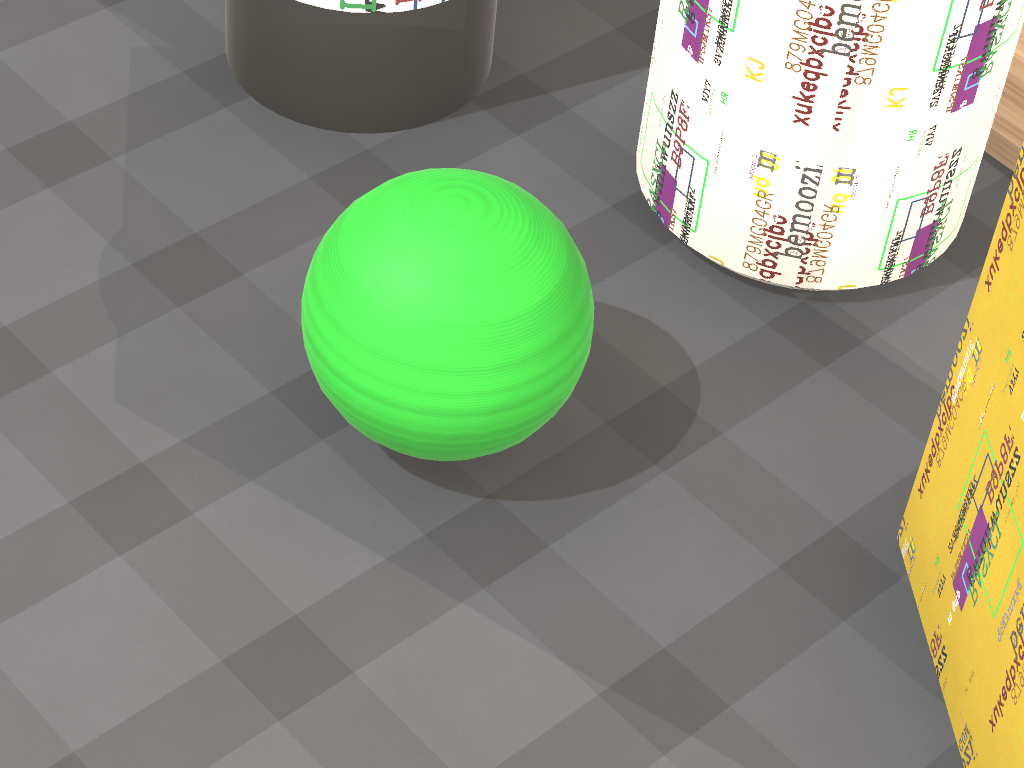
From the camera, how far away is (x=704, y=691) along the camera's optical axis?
18.01 inches

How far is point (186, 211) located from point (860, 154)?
174 millimetres

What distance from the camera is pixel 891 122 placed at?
50.6cm

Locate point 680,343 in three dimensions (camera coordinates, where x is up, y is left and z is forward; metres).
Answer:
(0.010, -0.042, 0.533)

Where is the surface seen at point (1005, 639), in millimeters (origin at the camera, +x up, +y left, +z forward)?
(-51, -98, 423)

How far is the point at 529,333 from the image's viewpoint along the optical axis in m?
0.46

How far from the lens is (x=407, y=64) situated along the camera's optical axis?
1.865 ft

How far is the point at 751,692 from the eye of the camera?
0.46m

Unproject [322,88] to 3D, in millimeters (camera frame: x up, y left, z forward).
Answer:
(80, 51, 572)

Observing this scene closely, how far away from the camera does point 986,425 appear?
432 millimetres

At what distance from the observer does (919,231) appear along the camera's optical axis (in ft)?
1.77

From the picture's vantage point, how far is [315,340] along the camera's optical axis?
1.540 feet

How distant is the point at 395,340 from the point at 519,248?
0.03 metres

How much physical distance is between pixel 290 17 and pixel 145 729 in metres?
0.21

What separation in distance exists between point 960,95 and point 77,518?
0.754 feet

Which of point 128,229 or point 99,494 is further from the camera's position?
point 128,229

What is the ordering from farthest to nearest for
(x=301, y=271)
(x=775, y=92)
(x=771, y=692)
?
(x=301, y=271)
(x=775, y=92)
(x=771, y=692)

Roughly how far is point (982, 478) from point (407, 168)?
0.20 metres

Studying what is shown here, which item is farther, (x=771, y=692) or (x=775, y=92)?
(x=775, y=92)

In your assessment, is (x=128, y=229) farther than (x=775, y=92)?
Yes

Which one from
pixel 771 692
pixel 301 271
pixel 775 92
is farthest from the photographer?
pixel 301 271

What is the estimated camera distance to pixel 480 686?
0.45 m

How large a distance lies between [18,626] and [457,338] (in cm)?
11.2
